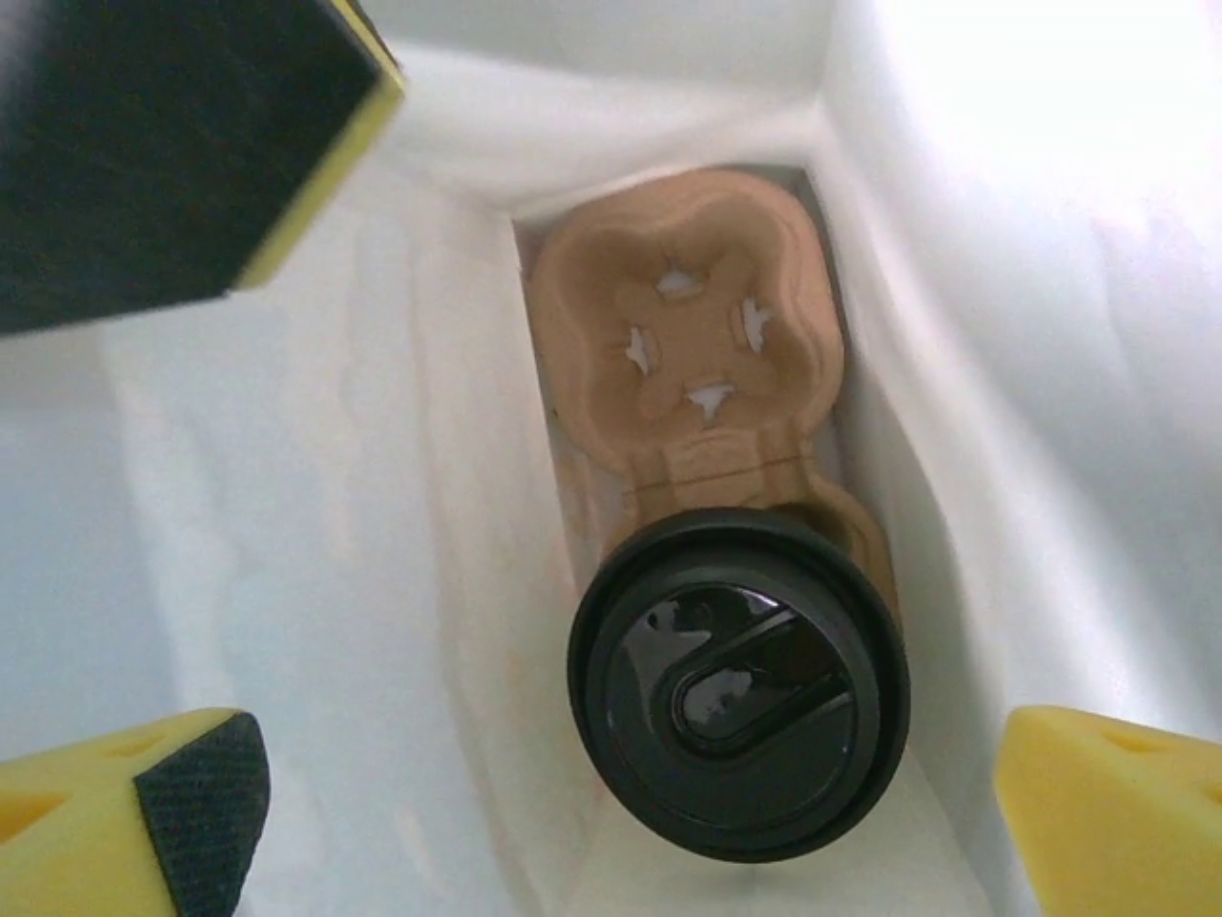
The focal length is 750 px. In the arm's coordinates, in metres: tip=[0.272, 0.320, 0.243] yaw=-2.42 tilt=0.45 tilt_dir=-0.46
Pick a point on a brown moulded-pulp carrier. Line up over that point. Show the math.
Brown moulded-pulp carrier: pixel (676, 325)
Going straight down, the gripper lands at: (687, 596)
Error right in the picture ≈ -0.016 m
Error up in the picture ≈ 0.082 m
Picture right, in the arm's axes = (cos(yaw), sin(yaw)) = (cos(-2.42), sin(-2.42)) = (-0.751, -0.661)
Picture up, in the arm's axes = (-sin(yaw), cos(yaw)) = (0.661, -0.751)
Move = error right × picture right + error up × picture up = -0.016 × (-0.751, -0.661) + 0.082 × (0.661, -0.751) = (0.066, -0.051) m
Target = tip + move = (0.272, 0.320) + (0.066, -0.051) = (0.338, 0.269) m
Length of the move = √(0.066² + (-0.051)²) = 0.083 m
Already lined up (within 0.02 m)? 0.083 ≥ 0.02, so no
